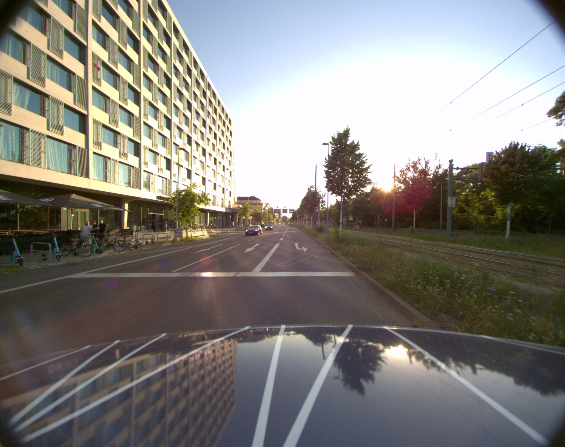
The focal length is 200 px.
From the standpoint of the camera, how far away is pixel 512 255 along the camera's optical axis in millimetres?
9984

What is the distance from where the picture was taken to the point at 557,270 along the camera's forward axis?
677 cm

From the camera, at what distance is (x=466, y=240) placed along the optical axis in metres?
14.0

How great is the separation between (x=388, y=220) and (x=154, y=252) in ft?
178

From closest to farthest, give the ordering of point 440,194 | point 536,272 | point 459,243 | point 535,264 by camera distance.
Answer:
point 536,272 < point 535,264 < point 459,243 < point 440,194

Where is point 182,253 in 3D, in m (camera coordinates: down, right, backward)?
(1.67, -6.16, -12.15)

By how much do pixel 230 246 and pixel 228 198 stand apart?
1592 inches

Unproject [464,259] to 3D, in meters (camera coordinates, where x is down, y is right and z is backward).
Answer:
(1.48, 7.92, -8.66)

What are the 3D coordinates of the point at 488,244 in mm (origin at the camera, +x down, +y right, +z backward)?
(1226, 13046, -12647)

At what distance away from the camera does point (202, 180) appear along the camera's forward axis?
124 feet

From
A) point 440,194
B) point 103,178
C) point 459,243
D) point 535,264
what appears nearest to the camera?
point 535,264

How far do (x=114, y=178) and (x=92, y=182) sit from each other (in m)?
2.66

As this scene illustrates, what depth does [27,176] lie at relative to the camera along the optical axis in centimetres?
1271

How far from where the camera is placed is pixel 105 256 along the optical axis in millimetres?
10991

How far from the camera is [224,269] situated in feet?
24.5

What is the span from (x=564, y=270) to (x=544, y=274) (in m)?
1.47

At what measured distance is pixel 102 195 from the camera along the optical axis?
66.3ft

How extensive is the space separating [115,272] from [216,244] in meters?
9.40

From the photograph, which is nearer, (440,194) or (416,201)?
(416,201)

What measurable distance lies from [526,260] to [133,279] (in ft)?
51.5

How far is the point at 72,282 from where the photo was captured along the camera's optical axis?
6.21 meters

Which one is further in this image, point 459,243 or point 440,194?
point 440,194

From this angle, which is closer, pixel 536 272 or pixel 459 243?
pixel 536 272
